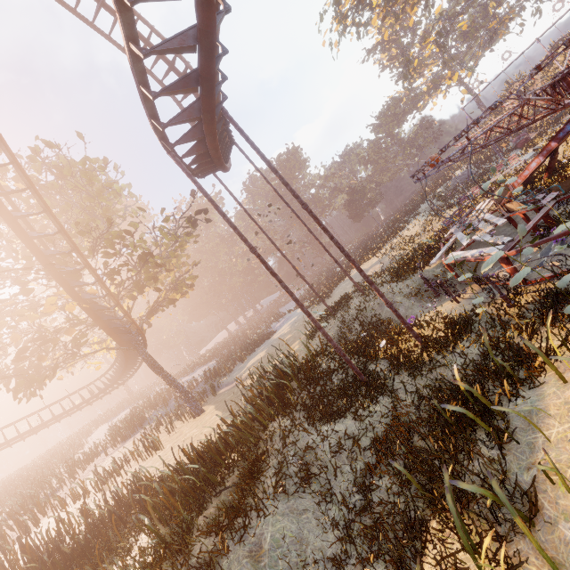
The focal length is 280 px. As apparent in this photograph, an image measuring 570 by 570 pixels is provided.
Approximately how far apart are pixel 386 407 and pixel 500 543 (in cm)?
352

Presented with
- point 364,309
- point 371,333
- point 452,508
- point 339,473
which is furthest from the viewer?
point 364,309

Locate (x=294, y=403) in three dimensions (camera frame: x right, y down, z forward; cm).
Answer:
(28, 356, 859)

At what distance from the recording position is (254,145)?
28.8 ft

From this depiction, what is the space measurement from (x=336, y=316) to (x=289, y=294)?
274 inches

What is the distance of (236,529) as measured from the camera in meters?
5.60

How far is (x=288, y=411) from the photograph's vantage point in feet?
28.8

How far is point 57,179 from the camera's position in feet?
56.0

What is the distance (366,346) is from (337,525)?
720cm

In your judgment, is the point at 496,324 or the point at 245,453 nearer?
the point at 496,324

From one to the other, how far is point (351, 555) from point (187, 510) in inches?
198

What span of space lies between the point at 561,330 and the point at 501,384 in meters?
2.05

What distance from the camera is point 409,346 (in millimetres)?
9625

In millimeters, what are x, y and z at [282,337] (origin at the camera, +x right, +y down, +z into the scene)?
(-191, 4462, 24406)

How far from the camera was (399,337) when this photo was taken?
1020 cm

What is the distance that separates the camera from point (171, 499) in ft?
27.3

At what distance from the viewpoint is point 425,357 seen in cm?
815

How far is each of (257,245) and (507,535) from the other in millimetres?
72091

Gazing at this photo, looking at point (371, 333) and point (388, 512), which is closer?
point (388, 512)

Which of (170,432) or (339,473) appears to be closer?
(339,473)

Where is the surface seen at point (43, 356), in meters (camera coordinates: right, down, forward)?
(-11.15, 3.31, 13.14)

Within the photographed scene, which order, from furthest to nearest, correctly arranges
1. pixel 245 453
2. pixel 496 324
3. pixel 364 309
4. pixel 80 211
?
pixel 80 211, pixel 364 309, pixel 245 453, pixel 496 324

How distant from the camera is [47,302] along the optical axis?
1305cm
